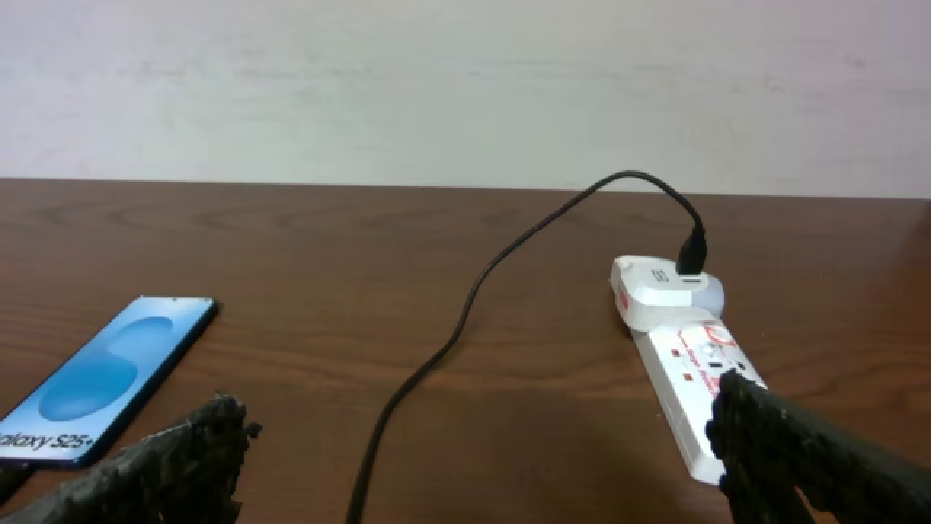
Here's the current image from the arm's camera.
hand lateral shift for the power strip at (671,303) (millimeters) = right by 143
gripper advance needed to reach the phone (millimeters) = 141
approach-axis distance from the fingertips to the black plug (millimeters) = 231
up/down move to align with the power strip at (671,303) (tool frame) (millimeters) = down by 90
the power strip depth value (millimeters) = 322
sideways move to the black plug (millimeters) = right by 160
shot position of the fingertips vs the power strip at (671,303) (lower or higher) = lower
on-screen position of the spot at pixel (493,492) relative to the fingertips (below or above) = below
